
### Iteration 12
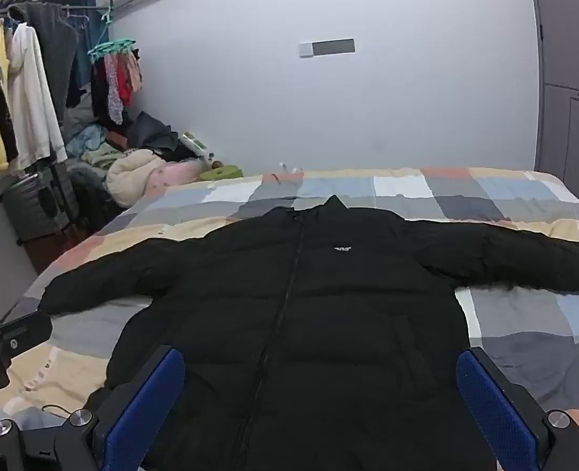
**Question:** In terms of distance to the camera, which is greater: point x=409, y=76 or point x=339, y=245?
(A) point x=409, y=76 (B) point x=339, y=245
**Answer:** (A)

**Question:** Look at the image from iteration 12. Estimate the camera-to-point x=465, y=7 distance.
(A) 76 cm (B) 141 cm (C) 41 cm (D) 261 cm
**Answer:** (B)


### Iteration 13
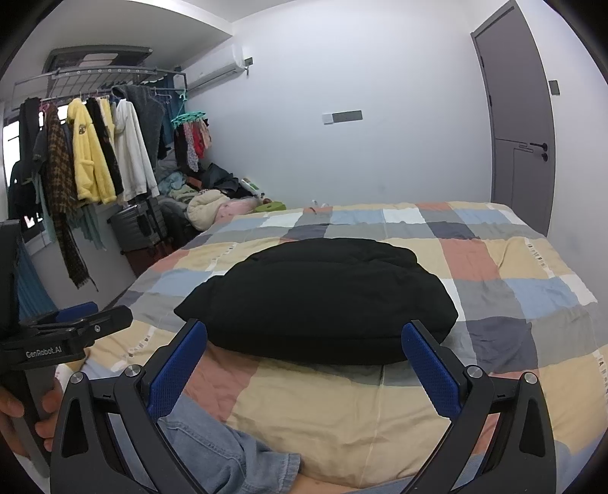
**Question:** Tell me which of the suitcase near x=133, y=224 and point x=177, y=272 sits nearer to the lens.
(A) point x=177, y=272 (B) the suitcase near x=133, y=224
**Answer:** (A)

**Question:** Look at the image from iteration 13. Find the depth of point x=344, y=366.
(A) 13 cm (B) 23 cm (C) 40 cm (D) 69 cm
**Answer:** (C)

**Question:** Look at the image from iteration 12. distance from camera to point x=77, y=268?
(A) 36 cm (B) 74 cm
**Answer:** (B)

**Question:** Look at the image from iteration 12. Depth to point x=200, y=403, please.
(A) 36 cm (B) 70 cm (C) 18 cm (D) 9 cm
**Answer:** (A)

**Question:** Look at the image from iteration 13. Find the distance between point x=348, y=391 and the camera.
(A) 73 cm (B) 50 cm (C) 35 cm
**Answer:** (C)

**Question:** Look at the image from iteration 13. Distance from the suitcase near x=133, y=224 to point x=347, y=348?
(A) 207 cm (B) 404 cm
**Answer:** (A)

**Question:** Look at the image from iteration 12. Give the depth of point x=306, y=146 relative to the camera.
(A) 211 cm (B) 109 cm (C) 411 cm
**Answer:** (A)

